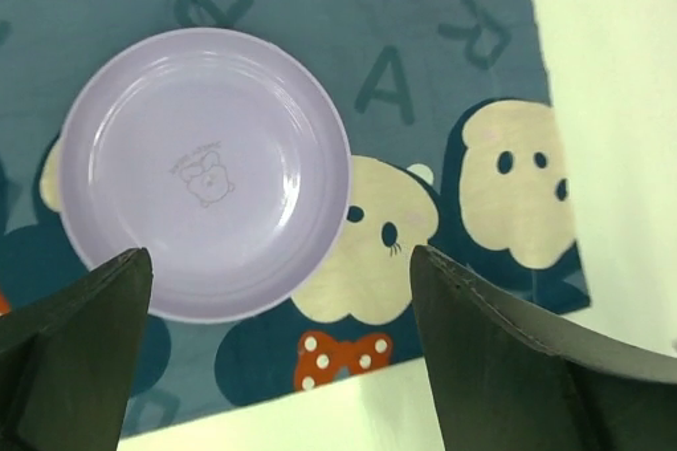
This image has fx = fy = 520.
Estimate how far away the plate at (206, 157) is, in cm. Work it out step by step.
True size ≈ 19.9 cm
Opposite edges: (86, 85), (322, 258)
Size in pixels = √((322 - 86)² + (258 - 85)²) = 293 px
Distance = focal length · true size / size in pixels = 520 · 19.9 / 293 = 35.3 cm
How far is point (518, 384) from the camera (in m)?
0.081
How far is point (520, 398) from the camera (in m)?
0.080
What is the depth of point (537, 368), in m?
0.074
